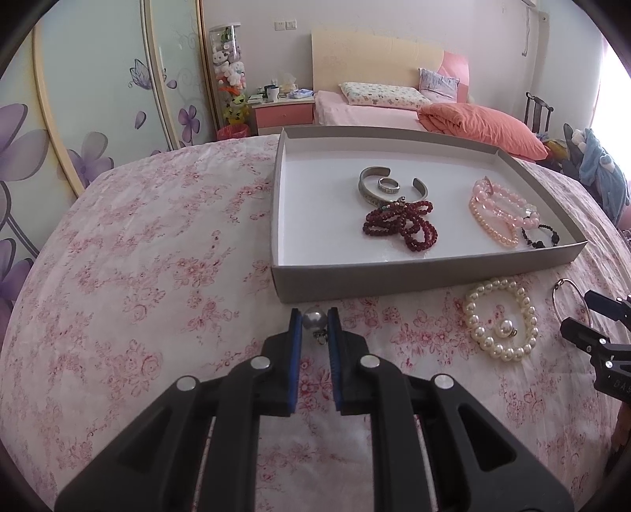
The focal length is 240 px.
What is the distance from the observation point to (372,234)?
0.587 ft

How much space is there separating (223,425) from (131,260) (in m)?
0.188

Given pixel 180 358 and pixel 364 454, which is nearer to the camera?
pixel 364 454

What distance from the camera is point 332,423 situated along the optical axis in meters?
0.099

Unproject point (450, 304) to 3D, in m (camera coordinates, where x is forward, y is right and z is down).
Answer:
(0.141, 0.090, 0.031)

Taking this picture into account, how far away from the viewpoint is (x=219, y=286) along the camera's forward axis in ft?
0.503

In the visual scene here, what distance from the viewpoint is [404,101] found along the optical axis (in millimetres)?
1382

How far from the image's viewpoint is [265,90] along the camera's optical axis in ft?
5.165

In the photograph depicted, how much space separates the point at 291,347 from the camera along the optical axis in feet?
0.276

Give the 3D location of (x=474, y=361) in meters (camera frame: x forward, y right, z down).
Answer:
(0.113, 0.096, 0.063)

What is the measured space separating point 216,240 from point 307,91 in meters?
1.923

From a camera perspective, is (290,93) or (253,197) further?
(290,93)

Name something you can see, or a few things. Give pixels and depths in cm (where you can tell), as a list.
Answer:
- pearl earring [314,320]: 12.6 cm
- black bead string [540,236]
- silver cuff [363,186]: 20.8 cm
- box [394,272]: 12.6 cm

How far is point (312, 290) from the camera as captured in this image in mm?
134

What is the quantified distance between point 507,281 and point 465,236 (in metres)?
0.056

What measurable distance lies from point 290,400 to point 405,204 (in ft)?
0.566

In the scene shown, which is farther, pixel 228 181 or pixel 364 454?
pixel 228 181

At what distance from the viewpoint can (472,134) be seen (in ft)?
2.785
